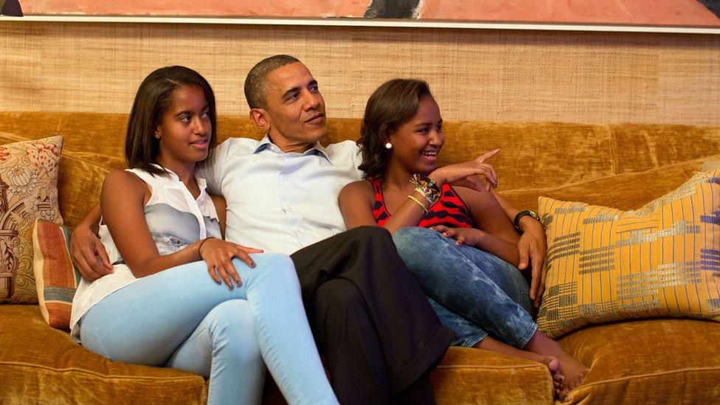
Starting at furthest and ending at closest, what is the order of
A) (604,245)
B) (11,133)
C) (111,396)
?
(11,133), (604,245), (111,396)

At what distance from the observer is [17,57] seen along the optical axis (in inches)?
112

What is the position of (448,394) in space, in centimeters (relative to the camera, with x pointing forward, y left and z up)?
(167, -18, -40)

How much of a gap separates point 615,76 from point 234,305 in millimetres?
1676

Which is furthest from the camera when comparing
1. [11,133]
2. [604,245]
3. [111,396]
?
[11,133]

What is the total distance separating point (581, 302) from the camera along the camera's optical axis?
6.33ft

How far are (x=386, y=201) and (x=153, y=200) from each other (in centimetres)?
64

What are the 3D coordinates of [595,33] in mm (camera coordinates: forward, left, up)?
(2721, -798, 572)

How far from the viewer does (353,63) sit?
2.78 meters

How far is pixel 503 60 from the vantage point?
2748 mm

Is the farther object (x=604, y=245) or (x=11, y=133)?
(x=11, y=133)

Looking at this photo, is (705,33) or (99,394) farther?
(705,33)

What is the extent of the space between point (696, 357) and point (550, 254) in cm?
51

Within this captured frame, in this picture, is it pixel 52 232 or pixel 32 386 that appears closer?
pixel 32 386

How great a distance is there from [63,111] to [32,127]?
18cm

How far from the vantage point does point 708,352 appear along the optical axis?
1.67m

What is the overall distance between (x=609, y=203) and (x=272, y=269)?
38.7 inches

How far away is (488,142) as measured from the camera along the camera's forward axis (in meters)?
2.46

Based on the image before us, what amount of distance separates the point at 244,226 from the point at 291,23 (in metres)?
0.86

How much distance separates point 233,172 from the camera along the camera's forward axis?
2.31 m

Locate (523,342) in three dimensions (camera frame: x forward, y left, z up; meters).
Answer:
(1.85, -0.38, -0.32)

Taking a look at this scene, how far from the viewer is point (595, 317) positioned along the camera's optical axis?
1.91m

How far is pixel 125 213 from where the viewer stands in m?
1.94
